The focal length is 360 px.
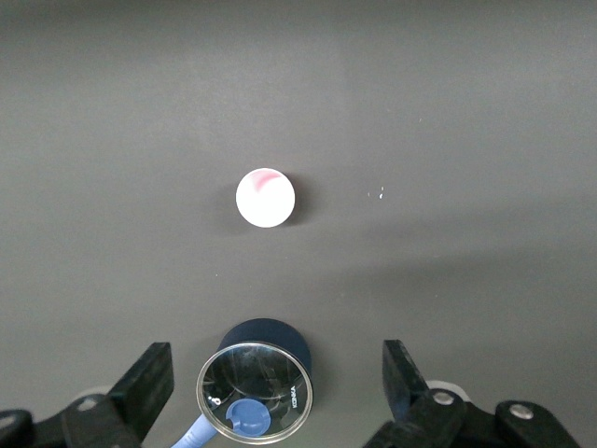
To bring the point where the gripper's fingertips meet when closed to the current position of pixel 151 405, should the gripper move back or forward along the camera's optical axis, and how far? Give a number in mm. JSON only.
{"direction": "back", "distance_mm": 33}

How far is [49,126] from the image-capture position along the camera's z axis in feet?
1.780

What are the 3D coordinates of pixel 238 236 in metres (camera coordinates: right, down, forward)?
(-0.099, 0.014, 0.566)

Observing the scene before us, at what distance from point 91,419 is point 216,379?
1.619 feet

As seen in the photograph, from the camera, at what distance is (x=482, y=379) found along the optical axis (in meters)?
0.599

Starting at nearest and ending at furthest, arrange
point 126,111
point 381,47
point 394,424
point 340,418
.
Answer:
point 394,424 < point 381,47 < point 126,111 < point 340,418

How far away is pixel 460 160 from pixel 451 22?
0.604ft

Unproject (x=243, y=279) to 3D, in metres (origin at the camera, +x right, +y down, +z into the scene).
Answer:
(-0.093, 0.083, 0.582)

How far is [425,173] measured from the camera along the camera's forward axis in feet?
1.736

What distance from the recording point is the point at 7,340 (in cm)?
63.1

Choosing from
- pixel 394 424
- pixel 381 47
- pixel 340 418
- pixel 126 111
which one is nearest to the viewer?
pixel 394 424

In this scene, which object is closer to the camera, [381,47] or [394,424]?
[394,424]

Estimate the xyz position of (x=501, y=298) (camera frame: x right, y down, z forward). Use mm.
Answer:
(315, 111, 566)

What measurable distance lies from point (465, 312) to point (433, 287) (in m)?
0.068

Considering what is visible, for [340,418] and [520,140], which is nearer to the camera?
[520,140]

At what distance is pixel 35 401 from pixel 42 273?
25.5 cm

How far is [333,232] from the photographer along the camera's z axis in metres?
0.557

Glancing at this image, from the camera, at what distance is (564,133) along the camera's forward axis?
1.660 ft

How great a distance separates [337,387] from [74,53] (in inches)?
26.04

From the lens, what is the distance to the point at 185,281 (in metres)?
0.588

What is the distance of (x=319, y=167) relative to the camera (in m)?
0.536

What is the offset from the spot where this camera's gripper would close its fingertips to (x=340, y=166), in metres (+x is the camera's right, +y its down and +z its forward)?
(0.067, -0.153, 0.369)

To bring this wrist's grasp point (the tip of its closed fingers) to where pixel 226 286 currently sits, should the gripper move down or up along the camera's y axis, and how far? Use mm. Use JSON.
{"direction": "down", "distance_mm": 32}

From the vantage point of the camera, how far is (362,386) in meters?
0.614

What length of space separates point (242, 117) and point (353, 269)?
28.4cm

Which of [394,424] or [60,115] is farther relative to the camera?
[60,115]

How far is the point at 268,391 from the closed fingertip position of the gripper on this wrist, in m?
0.415
